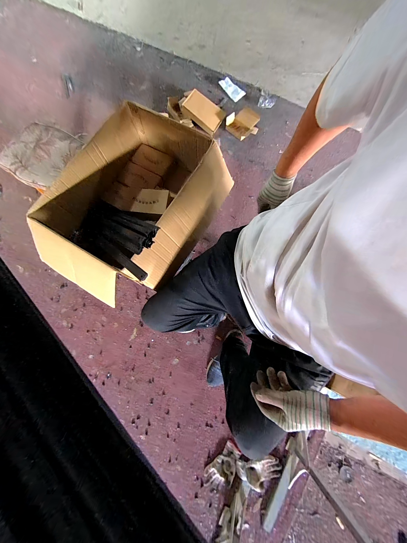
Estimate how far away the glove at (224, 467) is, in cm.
82.4
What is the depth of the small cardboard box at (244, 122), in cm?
126.9
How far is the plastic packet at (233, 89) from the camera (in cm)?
136.3
